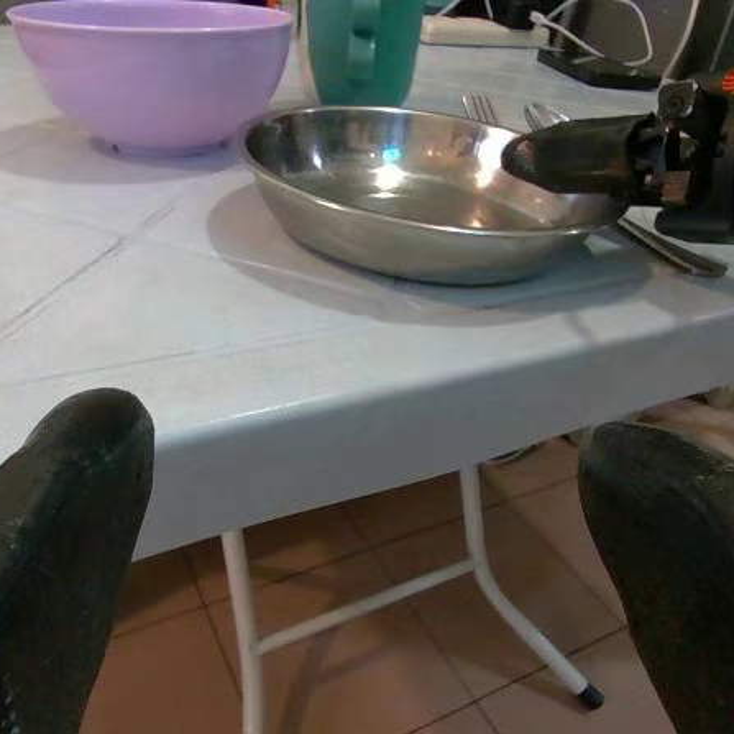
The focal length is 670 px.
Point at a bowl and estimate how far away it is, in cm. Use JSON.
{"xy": [156, 74], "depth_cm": 30.1}
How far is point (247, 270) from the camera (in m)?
0.24
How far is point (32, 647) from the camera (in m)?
0.06
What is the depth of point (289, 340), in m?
0.20
